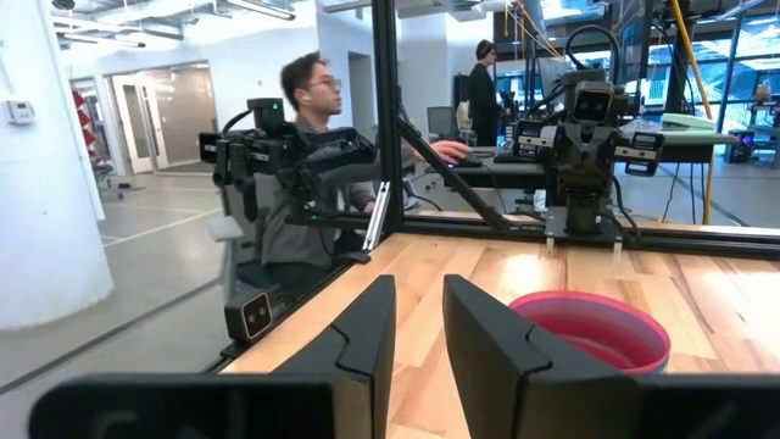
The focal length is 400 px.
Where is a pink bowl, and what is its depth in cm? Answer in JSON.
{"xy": [602, 324], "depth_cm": 33.8}
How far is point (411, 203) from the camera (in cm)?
87.2
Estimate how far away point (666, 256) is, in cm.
63.9
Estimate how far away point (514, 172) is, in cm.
116.3
